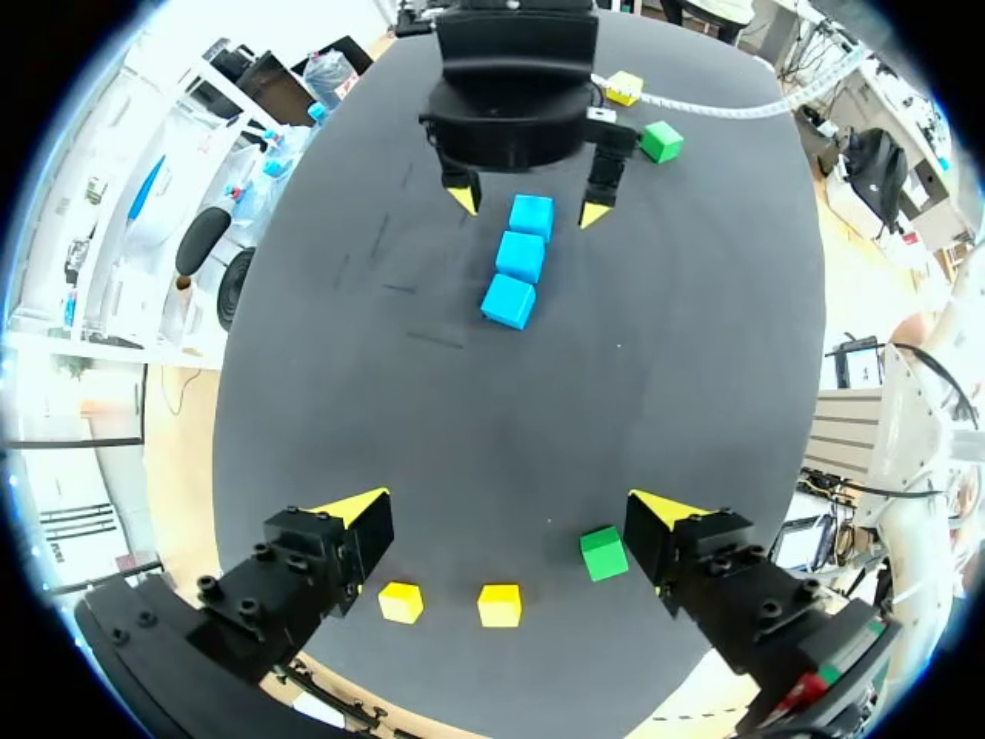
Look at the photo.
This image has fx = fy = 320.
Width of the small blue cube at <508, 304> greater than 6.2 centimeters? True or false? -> false
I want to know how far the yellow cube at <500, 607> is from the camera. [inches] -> 8.4 inches
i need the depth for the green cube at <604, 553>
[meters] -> 0.207 meters
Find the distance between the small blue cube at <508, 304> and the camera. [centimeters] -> 23.1 centimeters
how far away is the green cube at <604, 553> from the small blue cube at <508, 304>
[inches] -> 7.8 inches
